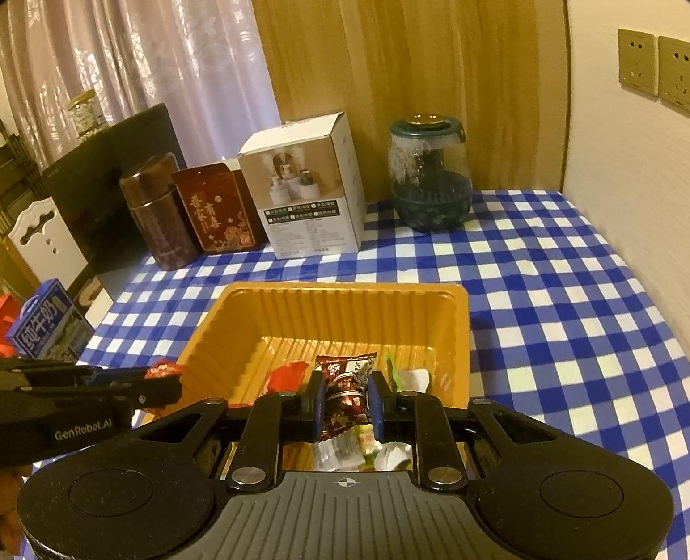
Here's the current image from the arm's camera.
[INFO] 3D dist pixel [314, 63] to pixel [285, 121] (cm): 11.0
[INFO] pixel [387, 348] depth value (cm): 35.0
[INFO] pixel [285, 121] range from camera (cm): 50.7
[INFO] farther item, pixel [410, 239] vs pixel [474, 417]: pixel [410, 239]
[INFO] farther item, pixel [422, 262] vs pixel [531, 282]: pixel [422, 262]
[INFO] pixel [314, 63] camera range (cm): 44.4
